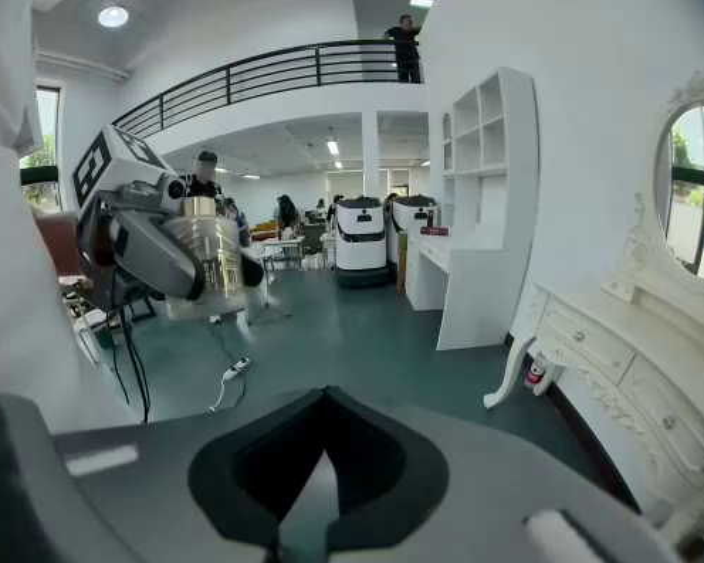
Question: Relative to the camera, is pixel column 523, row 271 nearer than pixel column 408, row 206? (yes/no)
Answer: yes

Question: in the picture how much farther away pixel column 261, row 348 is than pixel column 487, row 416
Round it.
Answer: It's 0.7 meters deeper.

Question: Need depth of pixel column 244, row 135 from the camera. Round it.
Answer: 3.1 meters.

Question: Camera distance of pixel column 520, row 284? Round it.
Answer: Around 1.5 meters.

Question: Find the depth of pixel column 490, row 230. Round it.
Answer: Pixel column 490, row 230 sits about 1.6 meters away.

